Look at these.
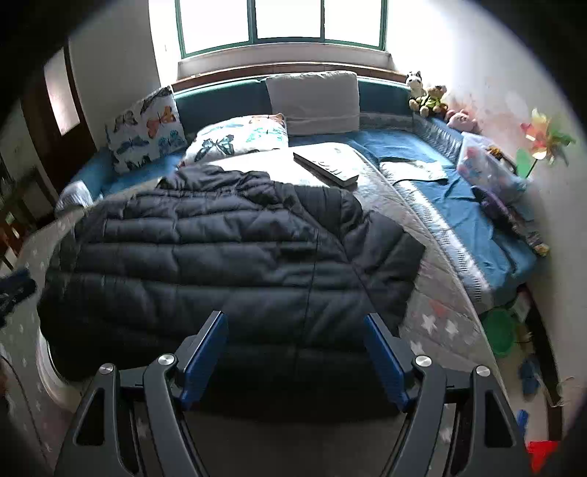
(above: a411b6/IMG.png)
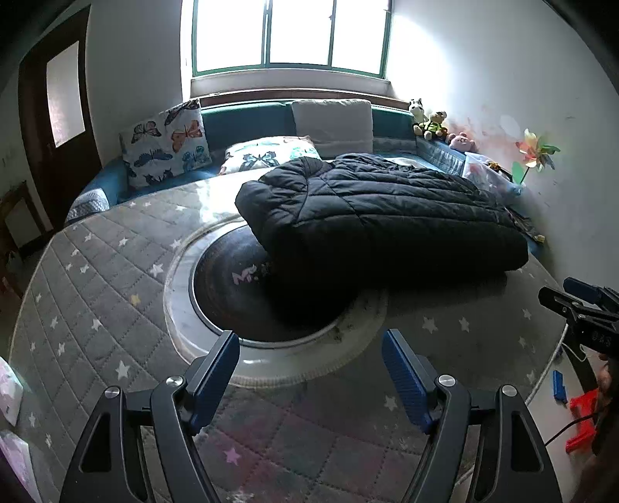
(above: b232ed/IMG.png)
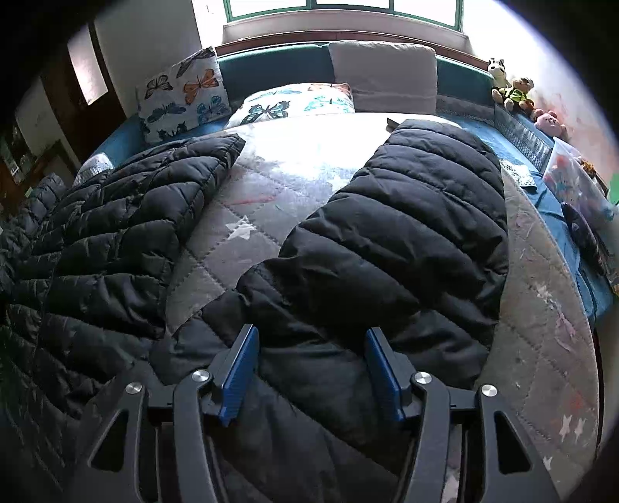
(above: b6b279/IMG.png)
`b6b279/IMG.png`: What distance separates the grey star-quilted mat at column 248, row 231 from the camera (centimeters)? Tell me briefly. About 18.4 centimeters from the camera.
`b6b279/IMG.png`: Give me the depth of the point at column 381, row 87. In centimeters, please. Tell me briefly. Somewhere near 101.9 centimeters.
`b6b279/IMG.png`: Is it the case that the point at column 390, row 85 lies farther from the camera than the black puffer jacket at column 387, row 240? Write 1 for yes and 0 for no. 1
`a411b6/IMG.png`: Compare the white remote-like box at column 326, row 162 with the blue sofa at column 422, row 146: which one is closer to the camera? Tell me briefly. Going with the white remote-like box.
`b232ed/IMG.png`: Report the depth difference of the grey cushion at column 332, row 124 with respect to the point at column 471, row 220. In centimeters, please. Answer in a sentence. The gap is 131.4 centimeters.
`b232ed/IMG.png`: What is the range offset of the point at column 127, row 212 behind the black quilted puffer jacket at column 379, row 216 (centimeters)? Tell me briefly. by 12.3 centimeters
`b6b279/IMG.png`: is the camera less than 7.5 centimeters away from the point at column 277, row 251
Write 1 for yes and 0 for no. 0
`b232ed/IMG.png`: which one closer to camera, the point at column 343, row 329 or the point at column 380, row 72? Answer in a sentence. Pretty sure it's the point at column 343, row 329.
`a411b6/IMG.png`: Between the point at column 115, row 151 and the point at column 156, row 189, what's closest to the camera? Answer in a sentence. I'd say the point at column 156, row 189.
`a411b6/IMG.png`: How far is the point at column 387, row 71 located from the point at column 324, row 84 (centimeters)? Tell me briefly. Somewhere around 95.4 centimeters.
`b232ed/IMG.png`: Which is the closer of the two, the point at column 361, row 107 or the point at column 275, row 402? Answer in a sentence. The closer one is the point at column 275, row 402.
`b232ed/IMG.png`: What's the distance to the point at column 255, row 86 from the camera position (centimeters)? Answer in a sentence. The camera is 175.4 centimeters from the point at column 255, row 86.
